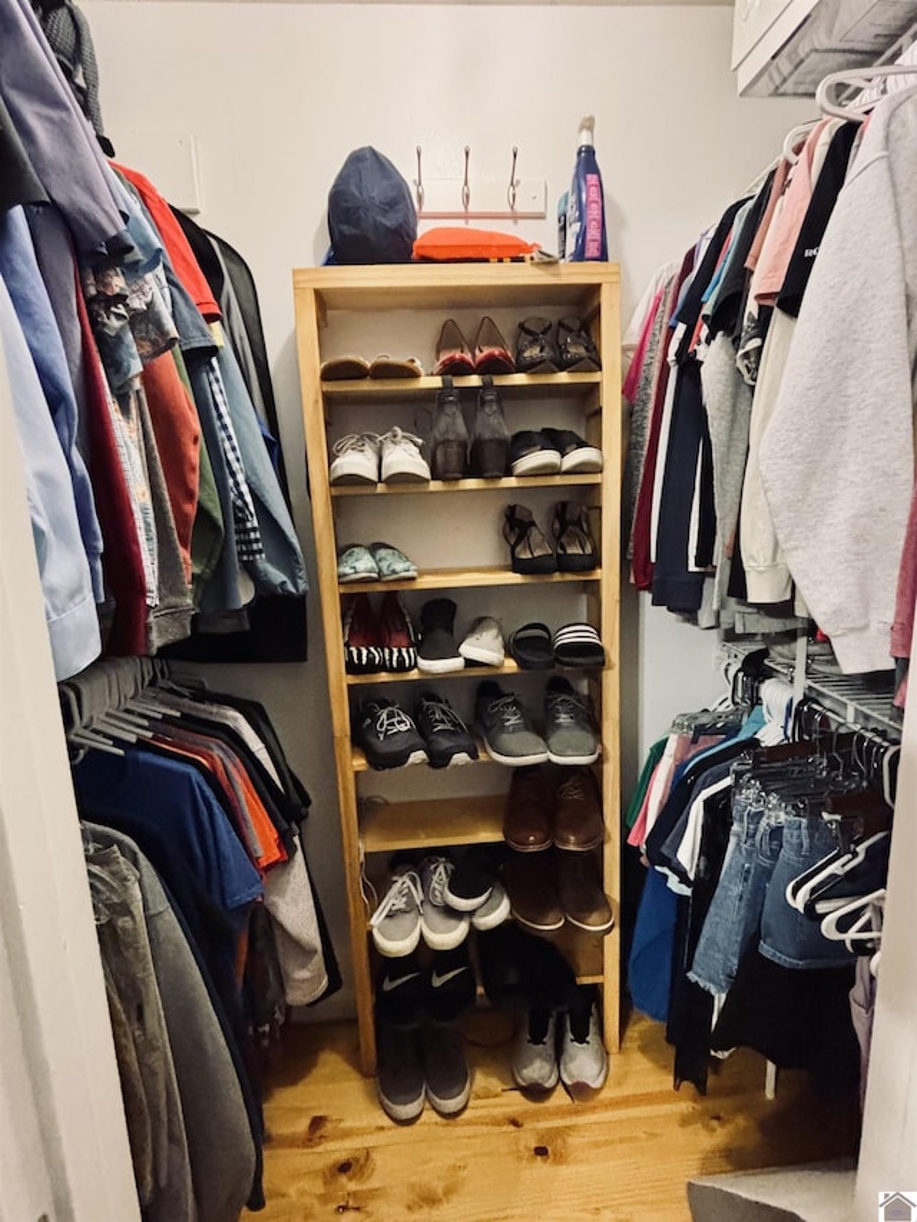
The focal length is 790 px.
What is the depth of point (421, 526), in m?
1.57
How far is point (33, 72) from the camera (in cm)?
75.3
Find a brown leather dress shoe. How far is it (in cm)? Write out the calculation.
Position in the image: (527, 811)
Edges: (526, 851), (529, 767)
Apparent size = √((529 - 526)² + (851 - 767)²) = 84 px
True size ≈ 16.3 cm
Distance from the camera = focal length · true size / apparent size = 790 · 16.3 / 84 = 153.3 cm
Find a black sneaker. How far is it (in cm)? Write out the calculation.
Position in the image: (399, 1070)
Edges: (383, 1014), (406, 1122)
Apparent size = √((406 - 383)² + (1122 - 1014)²) = 110 px
True size ≈ 20.9 cm
Distance from the camera = focal length · true size / apparent size = 790 · 20.9 / 110 = 150.1 cm
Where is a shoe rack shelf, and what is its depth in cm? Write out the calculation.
Position in the image: (453, 550)
Edges: (373, 1072), (453, 264)
Apparent size = √((453 - 373)² + (1072 - 264)²) = 812 px
True size ≈ 156.0 cm
Distance from the camera = focal length · true size / apparent size = 790 · 156.0 / 812 = 151.8 cm
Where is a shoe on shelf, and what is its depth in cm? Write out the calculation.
Position in the image: (582, 1045)
Edges: (582, 984), (582, 1098)
Apparent size = 1098 - 984 = 114 px
True size ≈ 21.8 cm
Distance from the camera = focal length · true size / apparent size = 790 · 21.8 / 114 = 151.1 cm
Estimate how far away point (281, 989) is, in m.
1.42
